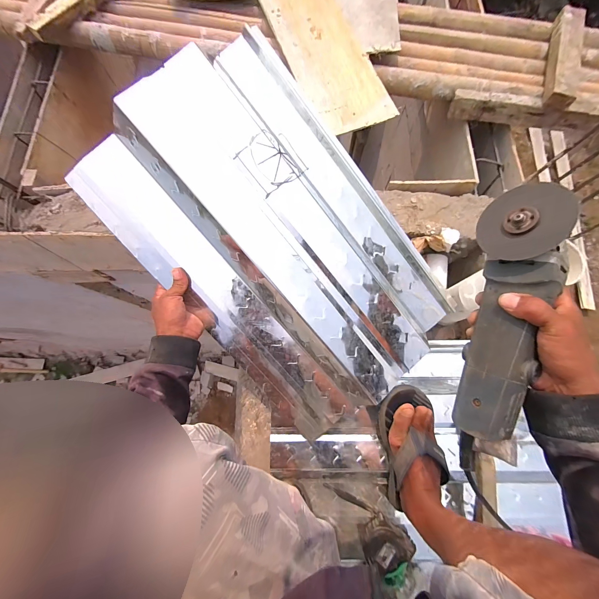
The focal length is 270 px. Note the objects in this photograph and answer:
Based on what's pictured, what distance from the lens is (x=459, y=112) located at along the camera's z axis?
0.73 m

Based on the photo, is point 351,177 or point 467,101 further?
point 467,101

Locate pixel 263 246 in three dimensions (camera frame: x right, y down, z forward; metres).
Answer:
(-0.056, -0.082, 0.411)

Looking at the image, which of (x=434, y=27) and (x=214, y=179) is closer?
(x=214, y=179)

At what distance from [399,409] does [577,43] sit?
3.388 feet

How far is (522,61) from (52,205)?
1.35 meters

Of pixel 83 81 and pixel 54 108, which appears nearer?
pixel 54 108

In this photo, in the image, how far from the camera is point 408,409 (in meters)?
0.45

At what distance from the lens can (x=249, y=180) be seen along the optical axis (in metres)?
0.40

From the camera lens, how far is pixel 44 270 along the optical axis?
93.8 centimetres

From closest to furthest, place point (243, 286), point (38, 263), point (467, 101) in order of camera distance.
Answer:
point (243, 286) → point (467, 101) → point (38, 263)

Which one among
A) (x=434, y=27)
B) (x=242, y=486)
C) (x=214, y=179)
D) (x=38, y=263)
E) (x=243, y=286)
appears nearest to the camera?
(x=242, y=486)

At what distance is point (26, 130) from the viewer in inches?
31.83

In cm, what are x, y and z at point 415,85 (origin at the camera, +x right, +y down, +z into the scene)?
(32.0, -59.0, 73.4)

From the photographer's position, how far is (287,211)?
1.359 ft

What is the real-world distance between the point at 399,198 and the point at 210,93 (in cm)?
51.7

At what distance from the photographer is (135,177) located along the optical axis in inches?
15.94

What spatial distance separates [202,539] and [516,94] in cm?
106.8

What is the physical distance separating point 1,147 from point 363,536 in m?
1.34

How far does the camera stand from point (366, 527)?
50.4 cm

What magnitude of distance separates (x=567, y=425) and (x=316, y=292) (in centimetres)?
32.3

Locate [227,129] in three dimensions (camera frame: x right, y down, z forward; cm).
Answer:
(-10.6, -24.9, 39.0)

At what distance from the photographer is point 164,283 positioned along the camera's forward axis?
0.43 m
